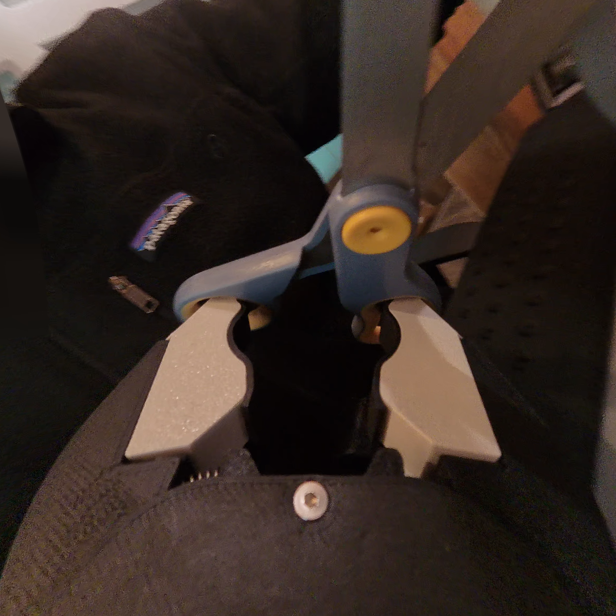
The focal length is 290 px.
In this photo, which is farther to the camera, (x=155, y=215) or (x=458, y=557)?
(x=155, y=215)

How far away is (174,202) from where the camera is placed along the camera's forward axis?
0.198m

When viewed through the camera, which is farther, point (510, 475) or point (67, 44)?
point (67, 44)

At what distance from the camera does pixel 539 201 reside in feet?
0.722

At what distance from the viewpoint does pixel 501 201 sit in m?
0.263

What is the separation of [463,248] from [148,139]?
1.457ft

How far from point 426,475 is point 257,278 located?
0.073m

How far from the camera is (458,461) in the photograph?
0.196ft

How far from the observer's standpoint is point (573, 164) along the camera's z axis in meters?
0.216

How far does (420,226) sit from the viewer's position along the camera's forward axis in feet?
7.966

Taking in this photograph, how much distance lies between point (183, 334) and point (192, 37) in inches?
11.27

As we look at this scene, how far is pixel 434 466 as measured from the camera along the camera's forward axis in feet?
0.209

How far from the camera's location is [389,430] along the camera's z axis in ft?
0.235

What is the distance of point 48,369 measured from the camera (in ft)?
0.546

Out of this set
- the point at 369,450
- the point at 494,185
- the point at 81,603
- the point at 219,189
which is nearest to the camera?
the point at 81,603

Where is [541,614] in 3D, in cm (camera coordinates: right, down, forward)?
(3.1, 4.0, 3.9)

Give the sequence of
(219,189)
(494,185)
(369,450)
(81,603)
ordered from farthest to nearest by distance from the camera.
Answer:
(494,185)
(219,189)
(369,450)
(81,603)

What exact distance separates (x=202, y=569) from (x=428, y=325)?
0.269 feet

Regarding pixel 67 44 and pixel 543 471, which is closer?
pixel 543 471

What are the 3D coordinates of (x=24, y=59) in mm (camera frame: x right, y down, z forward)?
(-1384, -1221, 1423)

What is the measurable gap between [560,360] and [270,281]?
0.141 metres

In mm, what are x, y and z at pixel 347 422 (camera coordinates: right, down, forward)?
(25, 73, 189)

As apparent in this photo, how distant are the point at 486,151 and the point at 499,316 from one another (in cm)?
61.8
